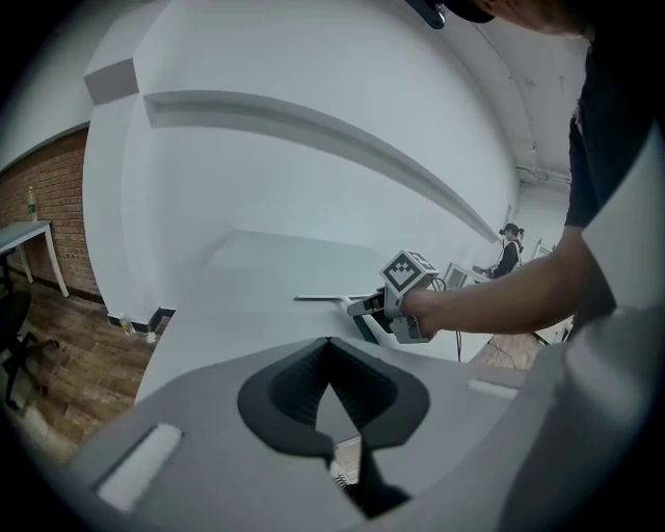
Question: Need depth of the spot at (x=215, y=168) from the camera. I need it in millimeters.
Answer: 684 millimeters

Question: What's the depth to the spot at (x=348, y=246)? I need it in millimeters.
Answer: 1104 millimeters

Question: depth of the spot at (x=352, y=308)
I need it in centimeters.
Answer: 34.3 centimeters

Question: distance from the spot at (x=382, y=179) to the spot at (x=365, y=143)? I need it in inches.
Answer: 11.3 inches

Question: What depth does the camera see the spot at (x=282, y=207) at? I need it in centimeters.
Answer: 91.6 centimeters

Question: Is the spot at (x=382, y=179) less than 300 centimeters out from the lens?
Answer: Yes

